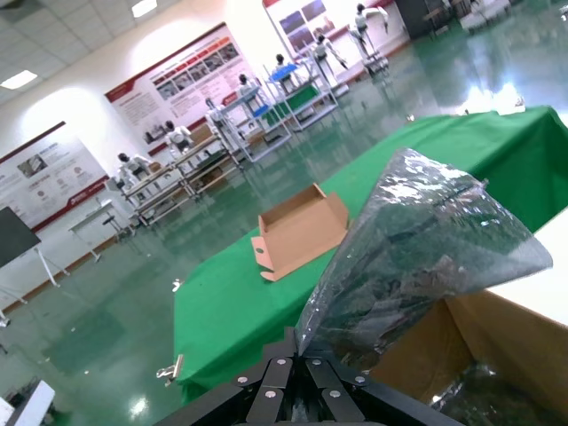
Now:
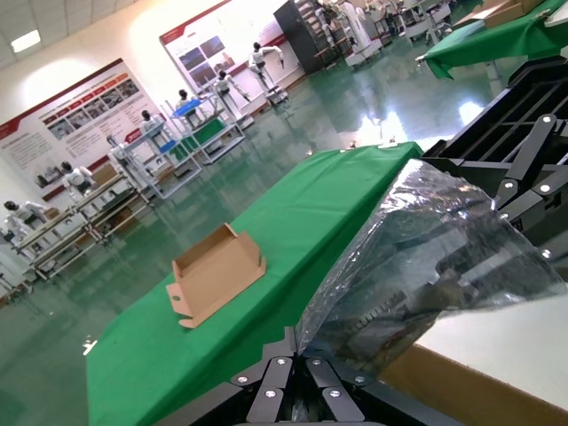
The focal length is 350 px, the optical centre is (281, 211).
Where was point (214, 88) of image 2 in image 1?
[311, 53]
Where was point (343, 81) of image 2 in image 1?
[453, 47]
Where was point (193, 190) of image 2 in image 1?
[280, 156]
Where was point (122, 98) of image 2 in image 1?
[222, 62]
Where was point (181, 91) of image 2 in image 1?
[278, 56]
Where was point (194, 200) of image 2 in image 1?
[281, 166]
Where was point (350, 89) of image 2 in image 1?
[461, 56]
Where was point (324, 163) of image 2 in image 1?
[428, 129]
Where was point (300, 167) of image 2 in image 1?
[400, 131]
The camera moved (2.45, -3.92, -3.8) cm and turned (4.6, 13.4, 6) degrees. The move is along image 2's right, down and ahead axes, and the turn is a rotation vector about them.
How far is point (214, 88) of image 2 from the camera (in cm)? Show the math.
Same point in image 1: (311, 53)
Lens distortion: small
Corrected for the turn = (311, 53) rotated by (-4.6, -13.4, -6) degrees = (214, 86)
Disparity in y = 86 - 88 = -2 px, too small to triangulate
Depth by eye ≈ 753.6 cm
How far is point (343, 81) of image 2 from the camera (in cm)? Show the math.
Same point in image 1: (453, 47)
Lens distortion: small
Corrected for the turn = (453, 47) rotated by (-4.6, -13.4, -6) degrees = (342, 80)
Disparity in x = 342 - 343 = -1 px, too small to triangulate
Depth by eye ≈ 667.9 cm
